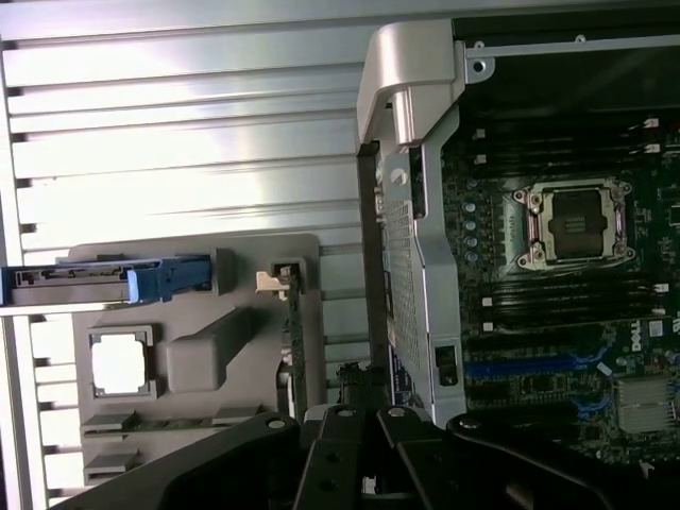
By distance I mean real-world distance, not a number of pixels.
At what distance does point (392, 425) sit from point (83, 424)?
0.342 m

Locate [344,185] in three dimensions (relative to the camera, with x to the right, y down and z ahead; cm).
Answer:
(0.5, -6.6, 36.9)

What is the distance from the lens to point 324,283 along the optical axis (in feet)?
1.223

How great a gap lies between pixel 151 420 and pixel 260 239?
18.7 cm

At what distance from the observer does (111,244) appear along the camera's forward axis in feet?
1.204

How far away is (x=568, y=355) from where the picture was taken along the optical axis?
35.4 centimetres

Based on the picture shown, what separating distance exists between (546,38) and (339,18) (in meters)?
0.216

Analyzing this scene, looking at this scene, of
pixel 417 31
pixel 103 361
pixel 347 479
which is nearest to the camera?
pixel 347 479

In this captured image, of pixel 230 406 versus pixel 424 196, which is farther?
pixel 230 406

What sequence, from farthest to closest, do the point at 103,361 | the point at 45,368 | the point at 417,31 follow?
1. the point at 45,368
2. the point at 103,361
3. the point at 417,31

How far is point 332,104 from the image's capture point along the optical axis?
1.200ft

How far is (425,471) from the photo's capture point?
0.270ft

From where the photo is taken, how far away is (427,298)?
20.3 centimetres

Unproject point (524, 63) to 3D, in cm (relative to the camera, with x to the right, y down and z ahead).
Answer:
(9.6, -10.2, 21.4)

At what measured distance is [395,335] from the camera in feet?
1.017

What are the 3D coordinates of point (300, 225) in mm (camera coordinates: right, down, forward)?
(-34, -30, 371)

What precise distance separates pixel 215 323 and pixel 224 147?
0.551ft

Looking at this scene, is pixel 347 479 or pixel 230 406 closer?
pixel 347 479

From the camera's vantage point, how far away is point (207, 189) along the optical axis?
370 mm

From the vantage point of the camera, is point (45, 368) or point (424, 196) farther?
point (45, 368)

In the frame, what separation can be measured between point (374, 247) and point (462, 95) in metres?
0.164

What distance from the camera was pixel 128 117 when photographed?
0.368 m

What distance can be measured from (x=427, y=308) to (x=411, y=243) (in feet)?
0.124
